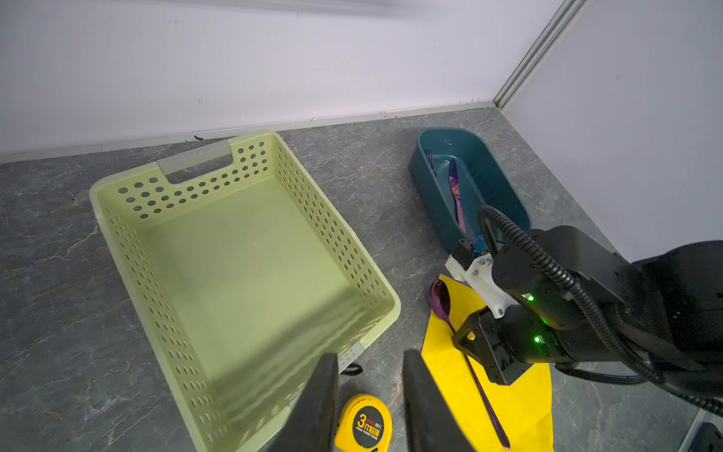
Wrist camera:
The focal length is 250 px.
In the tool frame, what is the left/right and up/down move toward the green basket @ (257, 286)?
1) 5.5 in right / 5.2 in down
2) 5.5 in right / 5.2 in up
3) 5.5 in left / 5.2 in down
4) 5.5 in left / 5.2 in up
3
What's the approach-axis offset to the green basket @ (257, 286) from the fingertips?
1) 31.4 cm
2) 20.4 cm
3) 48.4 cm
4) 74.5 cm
2
